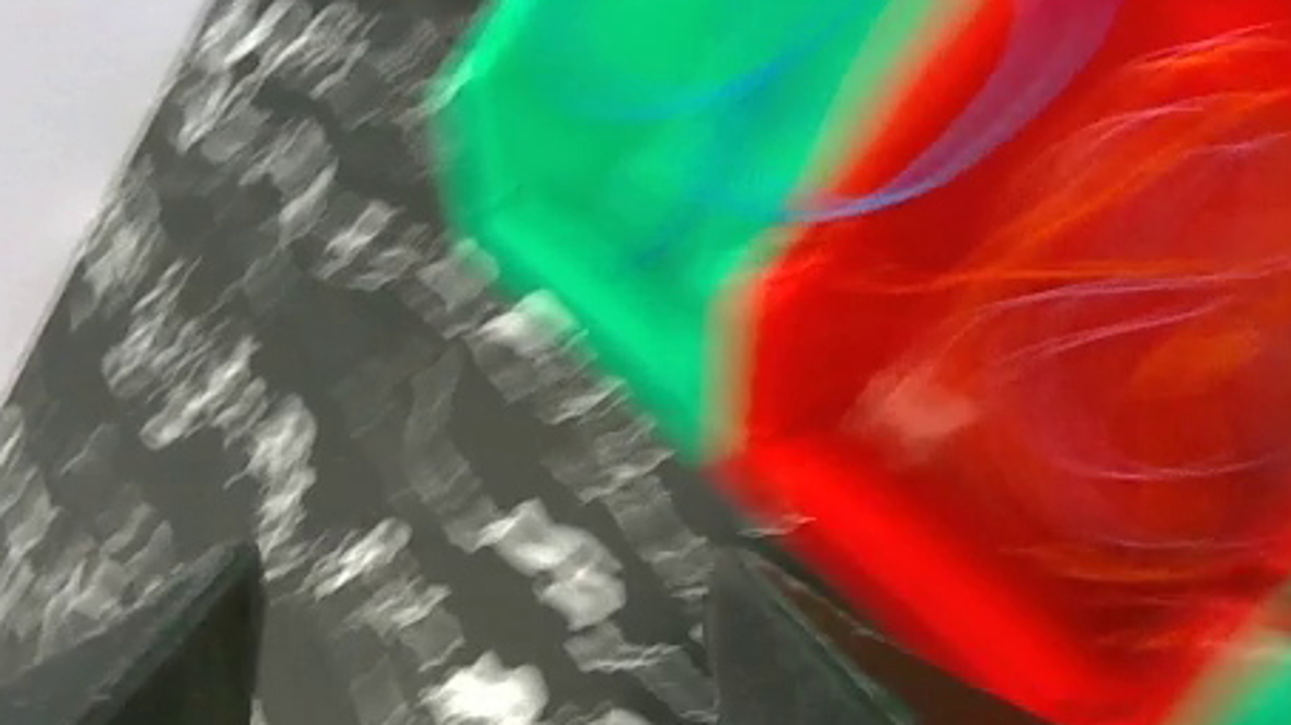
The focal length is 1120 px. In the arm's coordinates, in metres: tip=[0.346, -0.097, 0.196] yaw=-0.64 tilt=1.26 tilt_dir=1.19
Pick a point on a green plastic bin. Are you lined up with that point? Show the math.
Green plastic bin: at (678, 52)
Going straight down, the gripper lands at: (922, 665)
Error right in the picture ≈ -0.044 m
Error up in the picture ≈ 0.184 m
Picture right, in the arm's axes = (cos(yaw), sin(yaw)) = (cos(-0.64), sin(-0.64)) = (0.802, -0.597)
Picture up, in the arm's axes = (-sin(yaw), cos(yaw)) = (0.597, 0.802)
Move = error right × picture right + error up × picture up = -0.044 × (0.802, -0.597) + 0.184 × (0.597, 0.802) = (0.075, 0.174) m
Goal = tip + move = (0.346, -0.097) + (0.075, 0.174) = (0.421, 0.077) m
Distance to move = √(0.075² + 0.174²) = 0.189 m
Lined up (within 0.02 m)? 0.189 ≥ 0.02, so no
